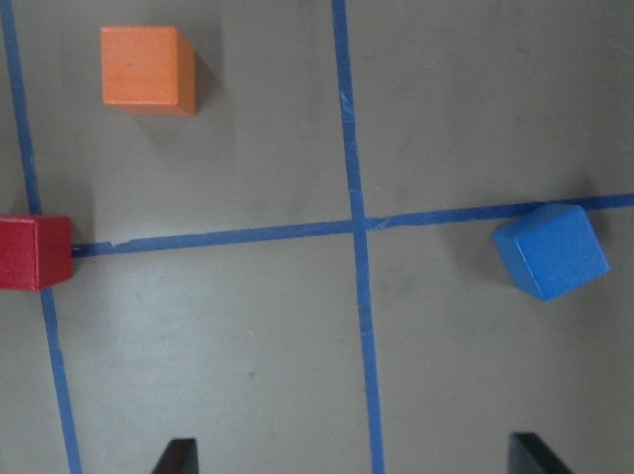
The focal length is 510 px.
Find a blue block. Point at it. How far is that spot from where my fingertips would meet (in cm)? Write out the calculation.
Where the fingertips would meet: pixel (349, 447), depth ≈ 16.0 cm
Blue block: pixel (549, 251), depth ≈ 33.5 cm
Forward = object depth - fingertip depth = 33.5 - 16.0 = 17.5 cm
Right of the fingertips ≈ 14.4 cm
Down from the fingertips ≈ -6.5 cm
Distance = sqrt(forward^2 + right^2 + down^2) = sqrt(17.5^2 + 14.4^2 + (-6.5)^2) = 23.6 cm
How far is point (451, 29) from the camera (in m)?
0.366
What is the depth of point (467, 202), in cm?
38.2
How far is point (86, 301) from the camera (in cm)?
39.8
